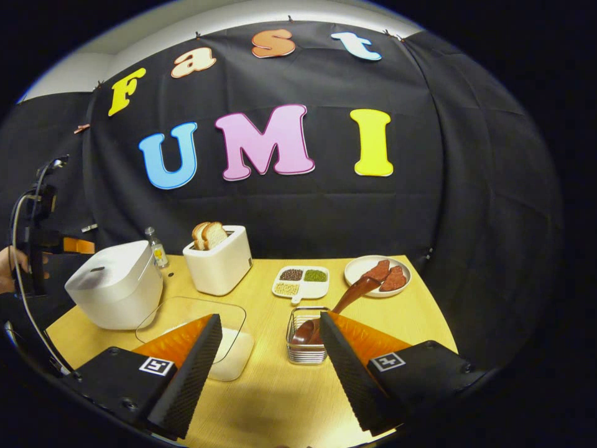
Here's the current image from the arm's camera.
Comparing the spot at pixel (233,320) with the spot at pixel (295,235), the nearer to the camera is the spot at pixel (233,320).
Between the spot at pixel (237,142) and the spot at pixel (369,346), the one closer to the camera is the spot at pixel (369,346).
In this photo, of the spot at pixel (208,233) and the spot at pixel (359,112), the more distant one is the spot at pixel (359,112).
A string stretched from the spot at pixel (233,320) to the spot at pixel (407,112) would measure 1.01 meters.
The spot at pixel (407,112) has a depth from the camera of 0.62 meters.
